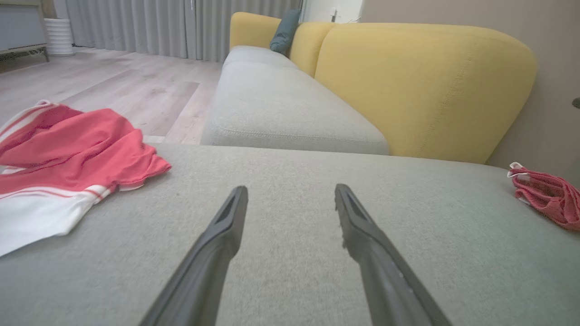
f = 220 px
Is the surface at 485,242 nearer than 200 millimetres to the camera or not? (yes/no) No
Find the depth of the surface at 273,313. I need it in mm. About 173 millimetres
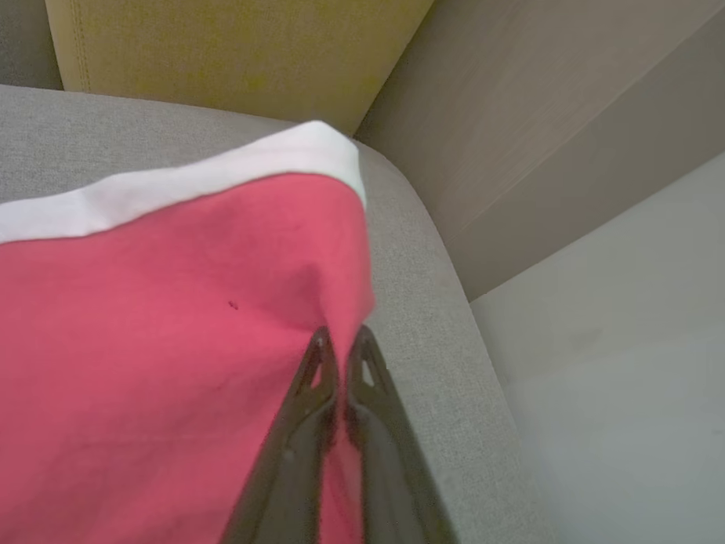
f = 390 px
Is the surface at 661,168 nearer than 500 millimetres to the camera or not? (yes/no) Yes
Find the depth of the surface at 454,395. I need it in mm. About 254 millimetres
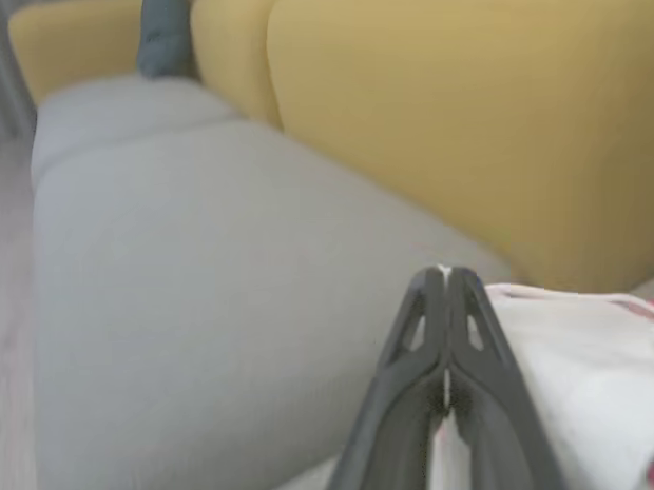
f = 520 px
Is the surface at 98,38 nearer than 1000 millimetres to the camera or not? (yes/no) No
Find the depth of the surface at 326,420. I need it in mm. About 529 millimetres
